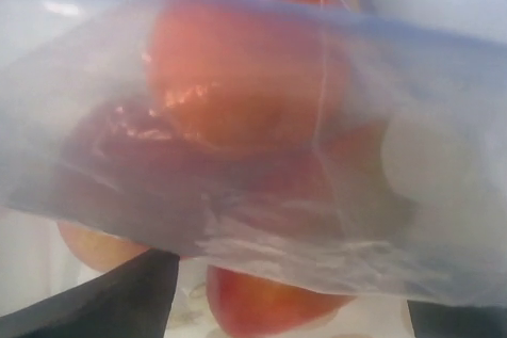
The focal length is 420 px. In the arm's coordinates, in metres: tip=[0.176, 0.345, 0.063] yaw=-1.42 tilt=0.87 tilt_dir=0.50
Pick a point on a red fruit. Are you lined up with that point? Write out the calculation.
Red fruit: pixel (252, 308)
Going straight down, the gripper lands at: (330, 232)
Gap right in the image ≈ -0.012 m
Gap up in the image ≈ -0.021 m
Image right, in the arm's axes = (cos(yaw), sin(yaw)) = (cos(-1.42), sin(-1.42)) = (0.150, -0.989)
Image up, in the arm's axes = (-sin(yaw), cos(yaw)) = (0.989, 0.150)
Move = gap right · image right + gap up · image up = -0.012 · (0.150, -0.989) + (-0.021) · (0.989, 0.150) = (-0.023, 0.009) m
New position = tip + move = (0.176, 0.345) + (-0.023, 0.009) = (0.153, 0.354) m
Distance to move = √((-0.023)² + 0.009²) = 0.025 m
Lined up (within 0.02 m)? 0.025 ≥ 0.02, so no
